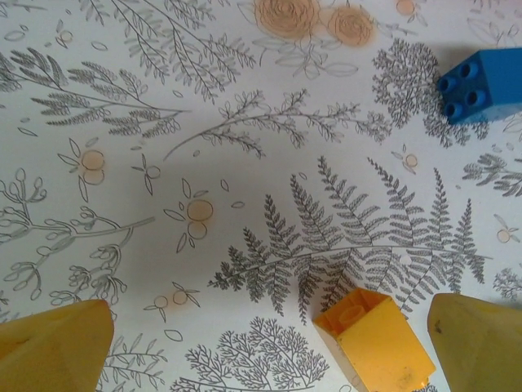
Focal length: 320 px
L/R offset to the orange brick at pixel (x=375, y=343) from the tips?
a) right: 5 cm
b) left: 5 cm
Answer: a
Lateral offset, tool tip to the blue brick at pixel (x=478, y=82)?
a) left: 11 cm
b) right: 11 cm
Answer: b
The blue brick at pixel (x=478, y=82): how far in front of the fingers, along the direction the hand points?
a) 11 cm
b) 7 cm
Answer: a
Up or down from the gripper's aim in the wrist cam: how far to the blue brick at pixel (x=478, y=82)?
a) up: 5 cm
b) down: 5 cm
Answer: a
